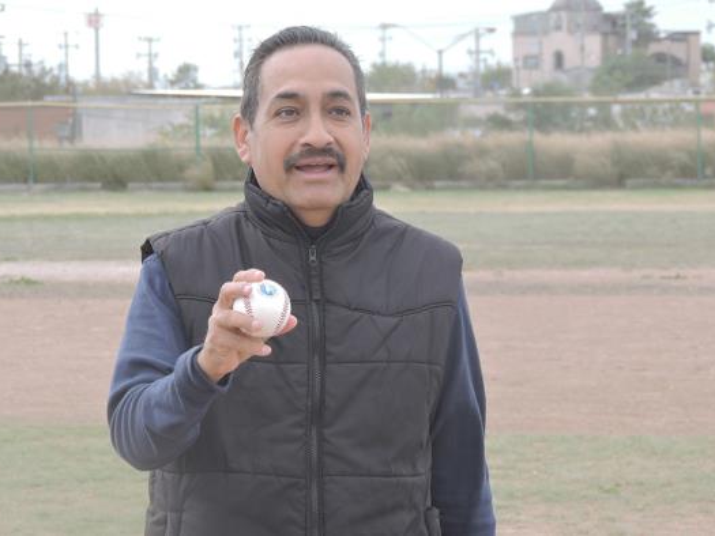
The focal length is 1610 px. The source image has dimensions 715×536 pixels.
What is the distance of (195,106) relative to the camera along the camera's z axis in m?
38.9

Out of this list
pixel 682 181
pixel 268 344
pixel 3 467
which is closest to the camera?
pixel 268 344

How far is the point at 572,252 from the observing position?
20.0 meters

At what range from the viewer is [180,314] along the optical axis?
2945mm

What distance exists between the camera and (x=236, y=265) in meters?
2.93

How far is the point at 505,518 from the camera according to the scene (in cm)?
710

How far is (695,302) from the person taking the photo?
49.2 feet

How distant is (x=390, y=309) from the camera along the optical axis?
9.64 ft

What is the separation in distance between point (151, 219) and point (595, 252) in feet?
30.5

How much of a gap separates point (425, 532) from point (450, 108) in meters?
39.0

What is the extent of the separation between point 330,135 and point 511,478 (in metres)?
5.13

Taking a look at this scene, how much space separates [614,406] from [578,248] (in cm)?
1094

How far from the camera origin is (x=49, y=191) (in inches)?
1488

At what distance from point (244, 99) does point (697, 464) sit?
552 cm

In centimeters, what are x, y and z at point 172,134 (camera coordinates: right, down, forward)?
(-470, -341, 4078)

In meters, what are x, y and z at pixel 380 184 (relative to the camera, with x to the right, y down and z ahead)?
(0.54, -1.95, 37.49)

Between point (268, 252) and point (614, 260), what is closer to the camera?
point (268, 252)

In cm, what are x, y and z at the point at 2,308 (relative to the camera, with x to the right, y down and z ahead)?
(-327, 37, 1472)

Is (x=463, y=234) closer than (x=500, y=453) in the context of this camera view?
No

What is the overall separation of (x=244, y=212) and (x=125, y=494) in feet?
15.2

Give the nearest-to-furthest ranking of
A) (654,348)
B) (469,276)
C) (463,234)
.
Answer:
(654,348) < (469,276) < (463,234)

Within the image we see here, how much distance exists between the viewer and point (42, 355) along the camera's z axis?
464 inches

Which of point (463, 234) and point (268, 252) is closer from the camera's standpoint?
point (268, 252)
